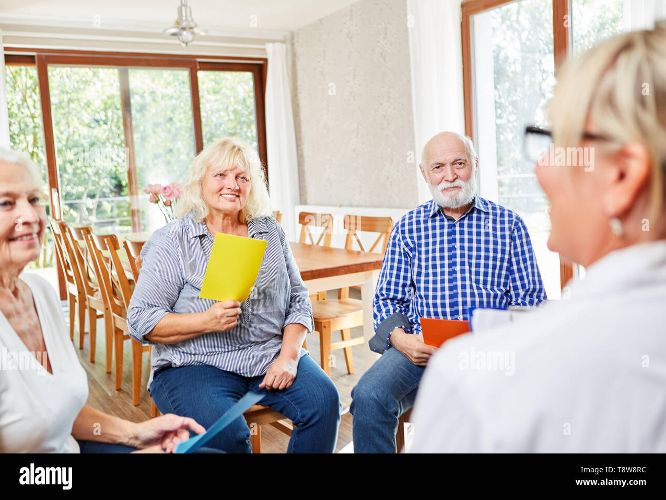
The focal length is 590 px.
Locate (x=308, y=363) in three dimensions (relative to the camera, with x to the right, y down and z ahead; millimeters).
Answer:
(-76, 358, 1854)

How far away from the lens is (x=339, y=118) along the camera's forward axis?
18.1ft

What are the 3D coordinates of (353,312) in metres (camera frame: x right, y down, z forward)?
(0.11, 0.31, 2.96)

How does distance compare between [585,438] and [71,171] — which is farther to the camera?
[71,171]

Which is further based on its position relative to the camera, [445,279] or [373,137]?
[373,137]

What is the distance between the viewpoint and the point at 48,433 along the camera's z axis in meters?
1.01

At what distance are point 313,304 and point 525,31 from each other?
2158 mm

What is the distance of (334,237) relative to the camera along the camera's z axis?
557 cm

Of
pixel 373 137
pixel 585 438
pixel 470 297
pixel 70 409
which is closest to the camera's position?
pixel 585 438

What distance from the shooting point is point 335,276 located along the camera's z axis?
8.75 feet

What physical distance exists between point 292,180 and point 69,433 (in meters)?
5.16

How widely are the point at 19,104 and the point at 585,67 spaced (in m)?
6.06

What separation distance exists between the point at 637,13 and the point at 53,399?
3.00 metres

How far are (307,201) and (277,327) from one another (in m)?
4.46

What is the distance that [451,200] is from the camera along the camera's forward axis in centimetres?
201

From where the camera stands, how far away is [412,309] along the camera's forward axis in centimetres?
202

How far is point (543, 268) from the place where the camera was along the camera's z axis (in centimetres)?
372

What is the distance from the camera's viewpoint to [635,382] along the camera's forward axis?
0.50 meters

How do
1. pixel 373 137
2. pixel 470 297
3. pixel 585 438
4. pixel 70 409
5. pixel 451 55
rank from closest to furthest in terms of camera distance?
pixel 585 438 → pixel 70 409 → pixel 470 297 → pixel 451 55 → pixel 373 137

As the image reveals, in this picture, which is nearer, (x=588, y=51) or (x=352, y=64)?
(x=588, y=51)

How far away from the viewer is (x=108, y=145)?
550 cm

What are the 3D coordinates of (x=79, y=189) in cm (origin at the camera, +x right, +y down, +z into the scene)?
(-234, -56, 543)

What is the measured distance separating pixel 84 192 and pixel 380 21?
307 cm
